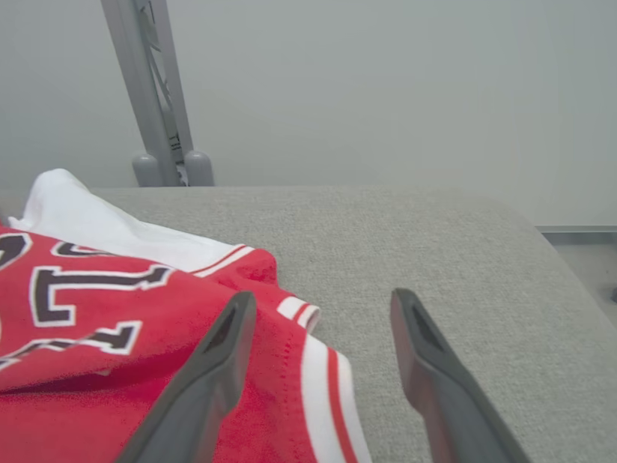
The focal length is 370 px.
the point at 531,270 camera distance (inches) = 10.1
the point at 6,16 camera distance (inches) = 16.9
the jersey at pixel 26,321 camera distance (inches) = 6.0
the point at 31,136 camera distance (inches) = 20.2
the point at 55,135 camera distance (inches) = 20.4
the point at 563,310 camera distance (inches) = 9.0
